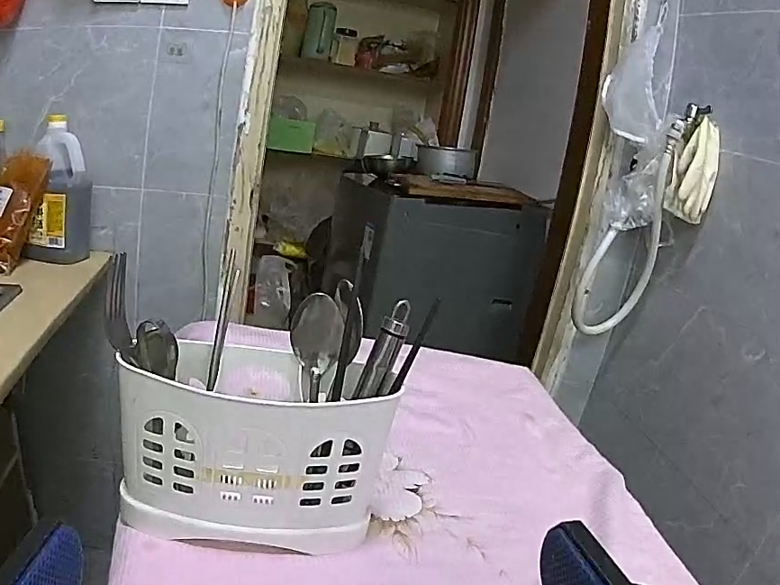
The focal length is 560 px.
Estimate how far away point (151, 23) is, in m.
0.78
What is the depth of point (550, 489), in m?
0.49
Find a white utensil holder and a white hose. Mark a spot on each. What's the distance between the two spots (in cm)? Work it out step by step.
White utensil holder: pixel (213, 464), depth ≈ 34.2 cm
White hose: pixel (663, 171), depth ≈ 81.4 cm
Gap across the image ≈ 81.0 cm
Depth gap = 81.4 - 34.2 = 47.2 cm
Total distance = √(gap across the image² + depth gap²) = √(81.0² + 47.2²) = 93.7 cm
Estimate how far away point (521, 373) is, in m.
0.74
